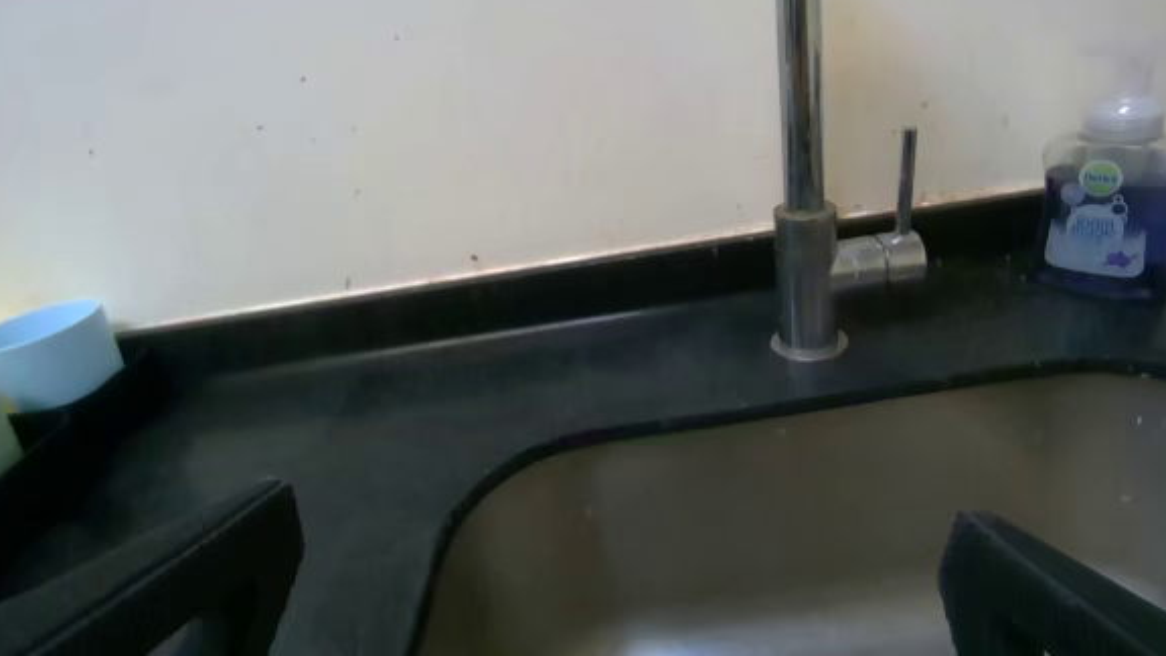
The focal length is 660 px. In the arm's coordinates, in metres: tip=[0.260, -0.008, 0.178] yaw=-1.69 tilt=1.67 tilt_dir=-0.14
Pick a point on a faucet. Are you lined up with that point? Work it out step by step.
Faucet: pixel (796, 132)
Going straight down, the gripper lands: below the image
Error right in the image ≈ 0.067 m
Error up in the image ≈ 0.279 m
Image right, in the arm's axes = (cos(yaw), sin(yaw)) = (cos(-1.69), sin(-1.69)) = (-0.119, -0.993)
Image up, in the arm's axes = (-sin(yaw), cos(yaw)) = (0.993, -0.119)
Move = error right · image right + error up · image up = 0.067 · (-0.119, -0.993) + 0.279 · (0.993, -0.119) = (0.269, -0.100) m
Target = tip + move = (0.260, -0.008) + (0.269, -0.100) = (0.529, -0.108) m
Length of the move = √(0.269² + (-0.100)²) = 0.287 m
Lined up (within 0.02 m)? 0.287 ≥ 0.02, so no
